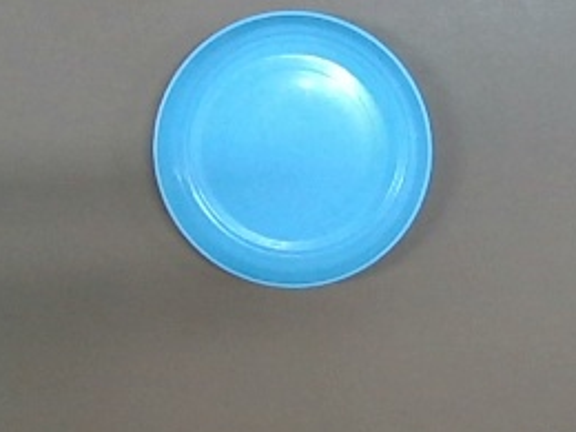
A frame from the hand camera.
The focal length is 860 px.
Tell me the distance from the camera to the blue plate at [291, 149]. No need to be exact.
63 centimeters
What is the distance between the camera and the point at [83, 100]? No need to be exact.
64 centimeters
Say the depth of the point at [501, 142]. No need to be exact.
62 centimeters
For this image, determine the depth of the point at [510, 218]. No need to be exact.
63 centimeters
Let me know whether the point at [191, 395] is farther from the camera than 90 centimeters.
No
